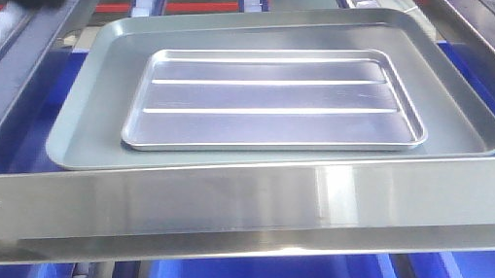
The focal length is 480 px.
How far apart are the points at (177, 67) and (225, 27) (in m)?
0.094
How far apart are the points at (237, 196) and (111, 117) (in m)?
0.143
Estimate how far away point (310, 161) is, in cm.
36.4
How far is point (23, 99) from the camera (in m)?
0.424
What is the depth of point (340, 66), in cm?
47.6
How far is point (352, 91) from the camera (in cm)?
43.8
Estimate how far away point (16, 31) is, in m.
0.610
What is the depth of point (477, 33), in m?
0.499
